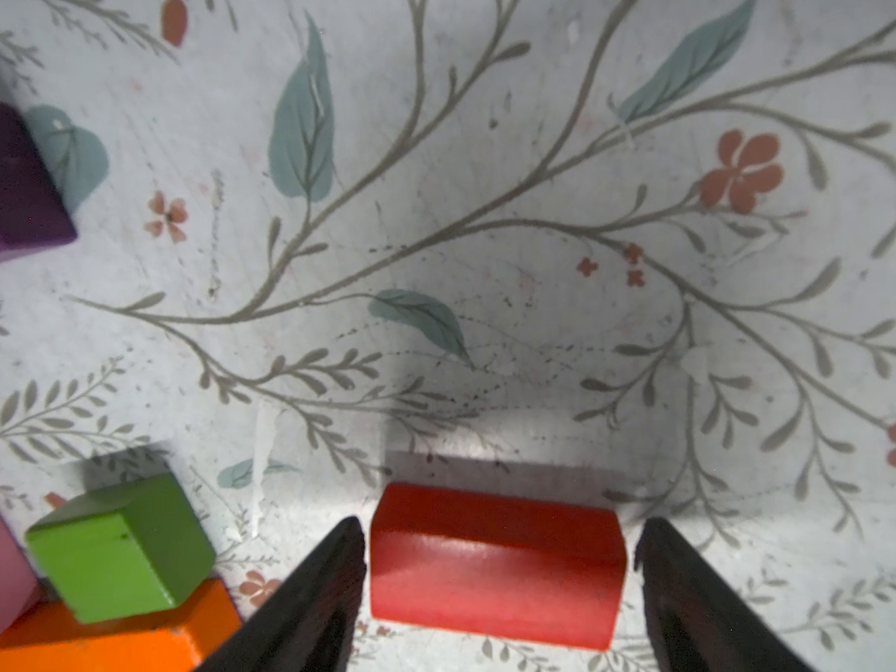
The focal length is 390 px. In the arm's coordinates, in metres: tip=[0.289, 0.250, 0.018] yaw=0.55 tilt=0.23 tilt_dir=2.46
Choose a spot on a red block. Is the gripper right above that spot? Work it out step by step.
Red block: pixel (480, 564)
Spot straight below the gripper: (509, 539)
Error right in the picture: about -0.006 m
Error up in the picture: about -0.001 m
Picture right, in the arm's axes = (cos(yaw), sin(yaw)) = (cos(0.55), sin(0.55)) = (0.853, 0.523)
Picture up, in the arm's axes = (-sin(yaw), cos(yaw)) = (-0.523, 0.853)
Move = error right * picture right + error up * picture up = -0.006 * (0.853, 0.523) + (-0.001) * (-0.523, 0.853) = (-0.005, -0.004) m
Goal = tip + move = (0.289, 0.250) + (-0.005, -0.004) = (0.284, 0.246) m
Distance to move = sqrt((-0.005)^2 + (-0.004)^2) = 0.006 m
Lined up (within 0.02 m)? 0.006 < 0.02, so yes
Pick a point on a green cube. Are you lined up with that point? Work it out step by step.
Green cube: pixel (121, 549)
Spot straight below the gripper: (509, 539)
Error right in the picture: about -0.097 m
Error up in the picture: about -0.006 m
Picture right, in the arm's axes = (cos(yaw), sin(yaw)) = (cos(0.55), sin(0.55)) = (0.853, 0.523)
Picture up, in the arm's axes = (-sin(yaw), cos(yaw)) = (-0.523, 0.853)
Move = error right * picture right + error up * picture up = -0.097 * (0.853, 0.523) + (-0.006) * (-0.523, 0.853) = (-0.080, -0.056) m
Goal = tip + move = (0.289, 0.250) + (-0.080, -0.056) = (0.209, 0.194) m
Distance to move = sqrt((-0.080)^2 + (-0.056)^2) = 0.098 m
Lined up (within 0.02 m)? 0.098 >= 0.02, so no
